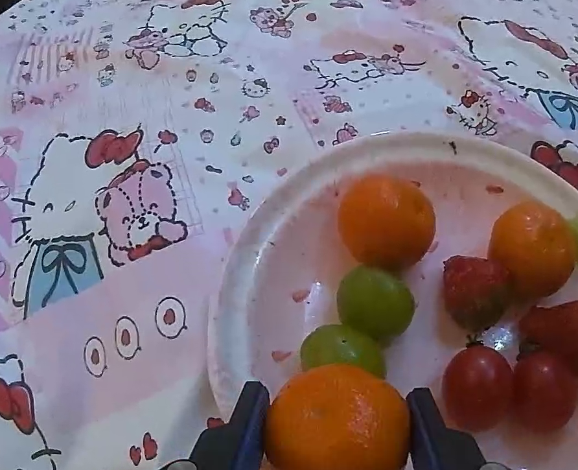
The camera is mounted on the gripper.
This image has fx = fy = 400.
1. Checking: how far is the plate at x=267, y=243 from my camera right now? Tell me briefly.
From where the picture was taken, the plate at x=267, y=243 is about 173 millimetres away.
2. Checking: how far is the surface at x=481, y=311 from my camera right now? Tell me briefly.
From where the picture was taken, the surface at x=481, y=311 is about 145 millimetres away.
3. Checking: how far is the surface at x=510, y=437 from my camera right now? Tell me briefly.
From where the picture was taken, the surface at x=510, y=437 is about 129 millimetres away.
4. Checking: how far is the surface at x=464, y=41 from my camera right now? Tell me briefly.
From where the picture was taken, the surface at x=464, y=41 is about 260 millimetres away.
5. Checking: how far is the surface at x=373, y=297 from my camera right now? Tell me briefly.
From where the picture was taken, the surface at x=373, y=297 is about 148 millimetres away.
